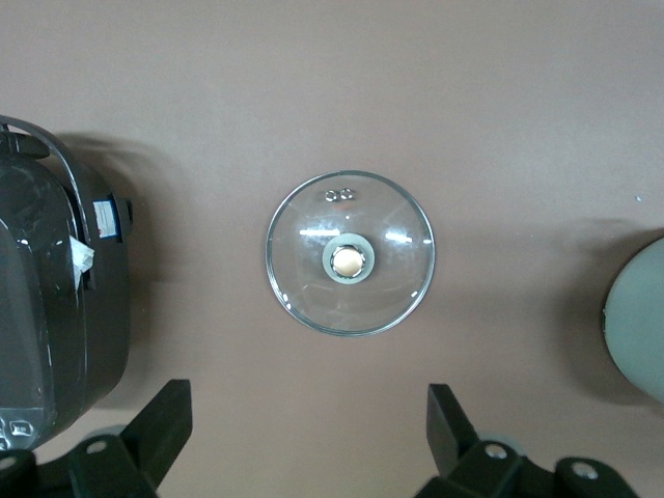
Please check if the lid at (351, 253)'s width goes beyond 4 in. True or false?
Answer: true
